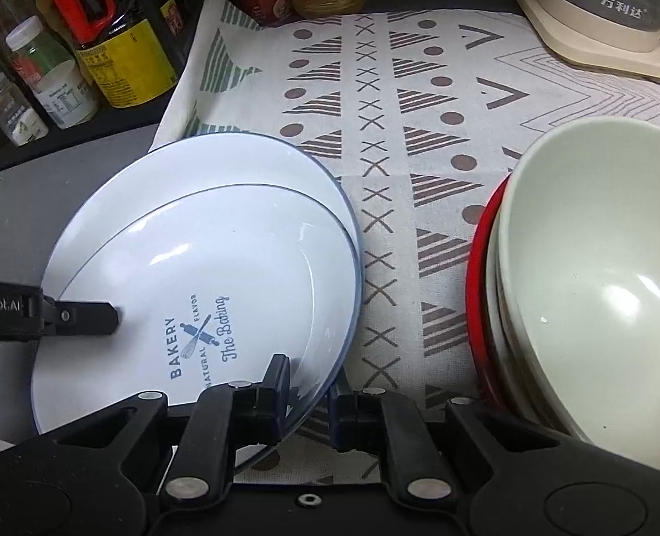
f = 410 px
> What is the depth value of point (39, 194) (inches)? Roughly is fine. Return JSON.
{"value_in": 13}
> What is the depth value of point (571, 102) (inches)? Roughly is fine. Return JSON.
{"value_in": 11}
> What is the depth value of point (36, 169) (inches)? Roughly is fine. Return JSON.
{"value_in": 14}
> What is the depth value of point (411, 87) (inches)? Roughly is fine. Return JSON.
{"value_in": 12}
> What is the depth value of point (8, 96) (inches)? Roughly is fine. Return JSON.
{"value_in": 12}
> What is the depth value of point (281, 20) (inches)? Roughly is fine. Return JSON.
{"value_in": 15}
